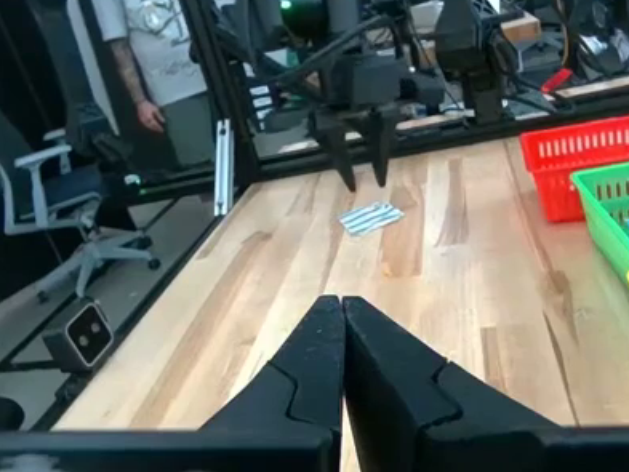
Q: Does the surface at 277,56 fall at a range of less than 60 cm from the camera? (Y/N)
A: Y
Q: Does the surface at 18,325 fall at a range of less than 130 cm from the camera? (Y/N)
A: N
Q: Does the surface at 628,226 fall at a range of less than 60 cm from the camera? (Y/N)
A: Y
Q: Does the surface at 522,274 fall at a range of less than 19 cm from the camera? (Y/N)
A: N
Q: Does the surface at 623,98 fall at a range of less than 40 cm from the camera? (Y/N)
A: N
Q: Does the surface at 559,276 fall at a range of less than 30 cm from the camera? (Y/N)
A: N
